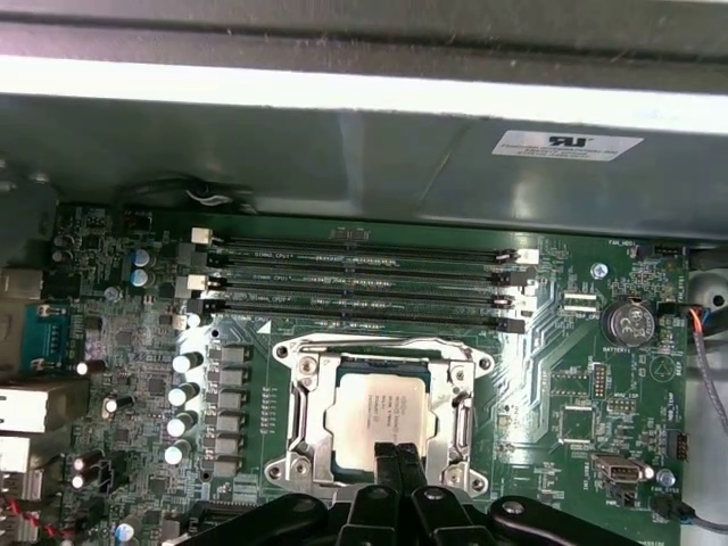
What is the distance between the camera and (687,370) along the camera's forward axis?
0.740ft

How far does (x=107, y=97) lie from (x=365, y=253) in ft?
0.499

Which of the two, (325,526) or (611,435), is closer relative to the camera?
(325,526)

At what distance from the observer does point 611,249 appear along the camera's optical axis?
0.698 feet

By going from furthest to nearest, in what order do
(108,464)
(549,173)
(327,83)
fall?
(108,464), (549,173), (327,83)

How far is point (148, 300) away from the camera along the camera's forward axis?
0.211m

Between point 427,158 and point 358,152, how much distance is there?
0.019m

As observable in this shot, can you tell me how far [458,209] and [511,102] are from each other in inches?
4.96

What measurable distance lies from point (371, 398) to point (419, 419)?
23 millimetres

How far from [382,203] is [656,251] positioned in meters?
0.136

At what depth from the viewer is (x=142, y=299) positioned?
0.693ft

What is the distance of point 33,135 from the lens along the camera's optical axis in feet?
0.409

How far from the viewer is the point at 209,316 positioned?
210 mm

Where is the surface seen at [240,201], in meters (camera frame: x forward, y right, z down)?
(0.202, -0.055, -0.035)

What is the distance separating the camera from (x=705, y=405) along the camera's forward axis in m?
0.223

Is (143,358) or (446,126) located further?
(143,358)

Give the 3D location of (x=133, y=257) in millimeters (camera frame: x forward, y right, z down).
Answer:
(206, -105, -10)

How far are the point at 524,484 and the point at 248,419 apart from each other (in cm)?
13.2

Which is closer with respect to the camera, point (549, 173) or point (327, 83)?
point (327, 83)

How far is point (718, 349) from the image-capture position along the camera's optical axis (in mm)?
228

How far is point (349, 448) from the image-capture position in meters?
0.201

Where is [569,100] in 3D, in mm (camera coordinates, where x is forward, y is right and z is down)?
(64, 30, -26)

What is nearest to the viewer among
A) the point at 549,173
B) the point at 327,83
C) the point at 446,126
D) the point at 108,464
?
the point at 327,83
